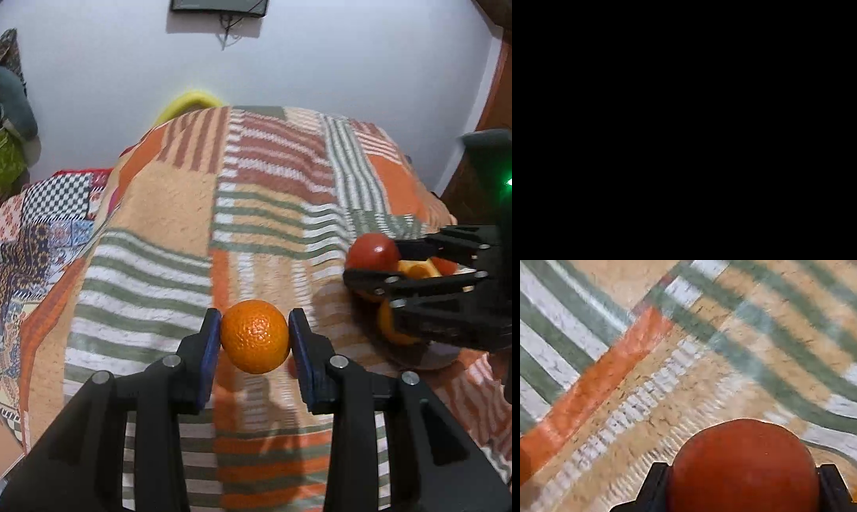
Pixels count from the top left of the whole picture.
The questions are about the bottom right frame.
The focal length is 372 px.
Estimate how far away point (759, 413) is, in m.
0.21
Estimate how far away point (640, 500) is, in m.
0.10
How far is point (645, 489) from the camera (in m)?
0.10
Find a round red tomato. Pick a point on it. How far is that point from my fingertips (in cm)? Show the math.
Where the fingertips would meet: at (743, 486), depth ~ 12.9 cm
Round red tomato: at (743, 493), depth ~ 9.4 cm
Ahead = object depth - fingertip depth = 9.4 - 12.9 = -3.5 cm
Right of the fingertips ~ 0.0 cm
Down from the fingertips ~ -0.8 cm
Total distance = sqrt(ahead**2 + right**2 + down**2) = sqrt((-3.5)**2 + 0.0**2 + (-0.8)**2) = 3.6 cm
